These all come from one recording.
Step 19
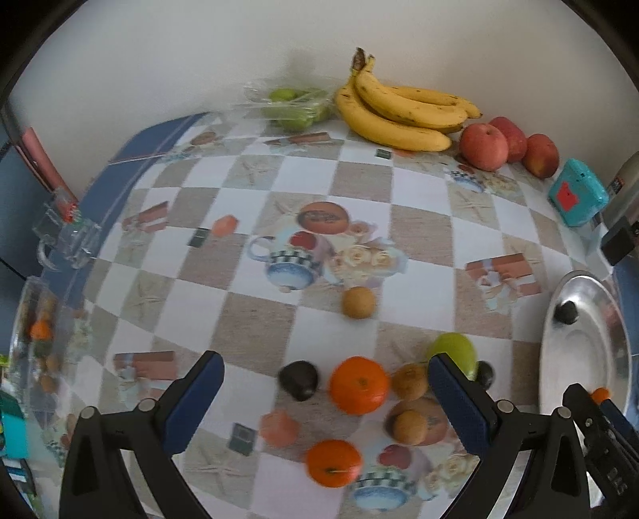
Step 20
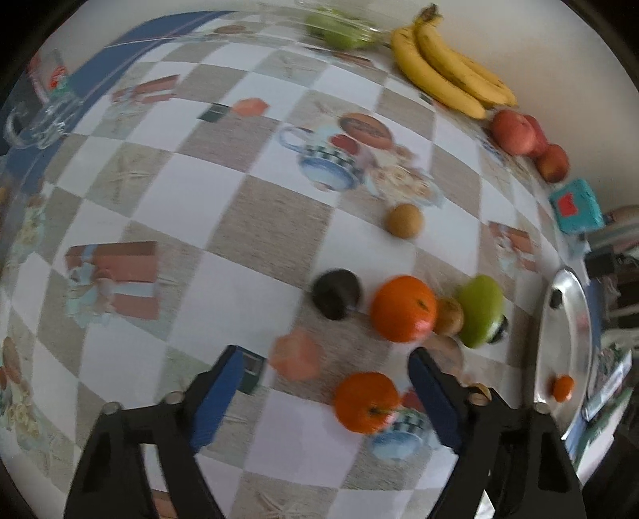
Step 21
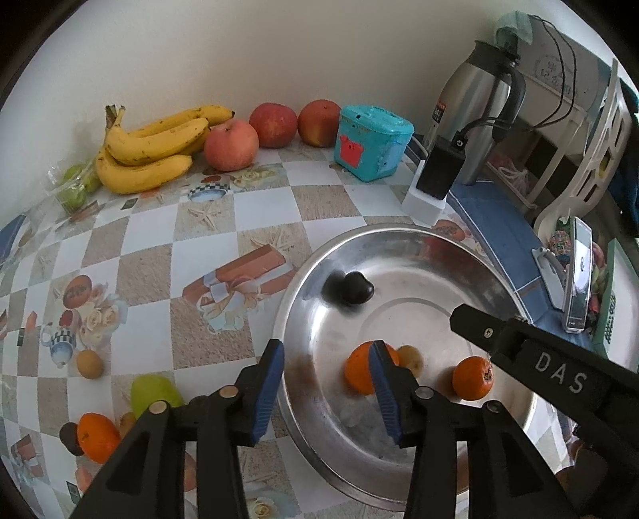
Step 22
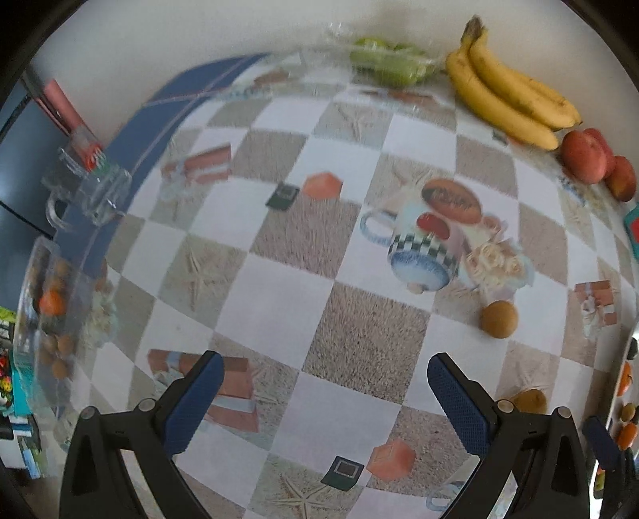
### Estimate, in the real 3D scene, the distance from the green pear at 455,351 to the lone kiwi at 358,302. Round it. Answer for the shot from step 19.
My estimate is 8 cm.

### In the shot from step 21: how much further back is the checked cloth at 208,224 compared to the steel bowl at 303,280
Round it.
Just about 5 cm.

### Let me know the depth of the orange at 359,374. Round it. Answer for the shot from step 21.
Somewhere near 15 cm.

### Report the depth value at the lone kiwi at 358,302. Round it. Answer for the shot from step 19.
That's 18 cm.

